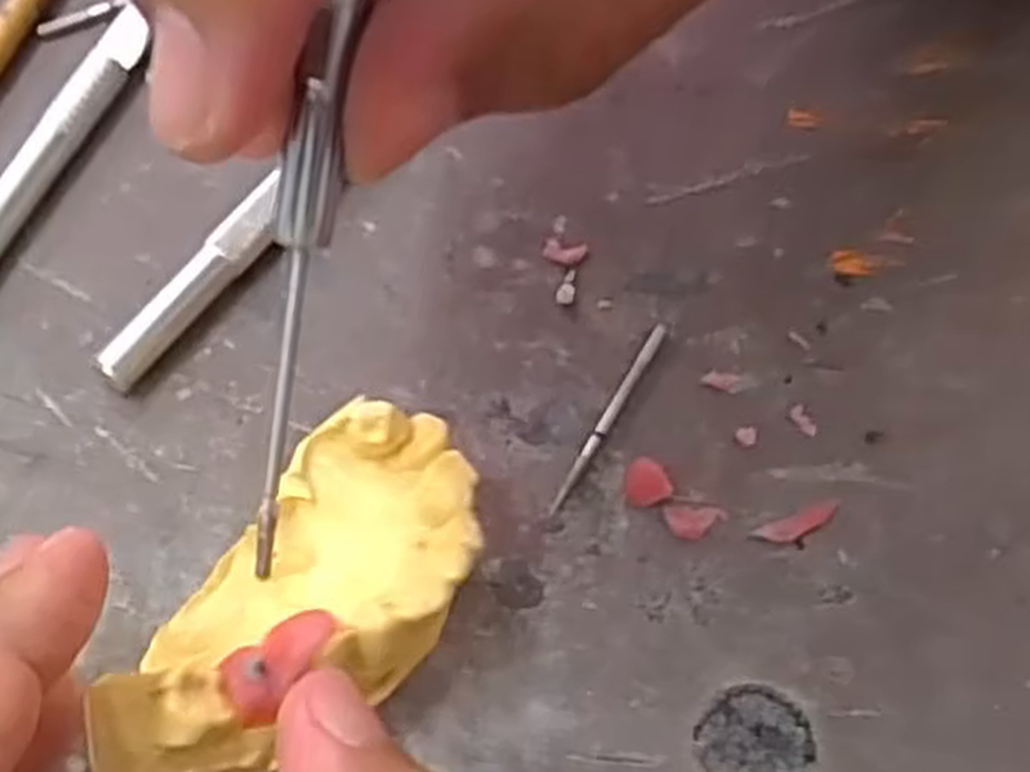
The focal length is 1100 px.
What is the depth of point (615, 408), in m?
0.19
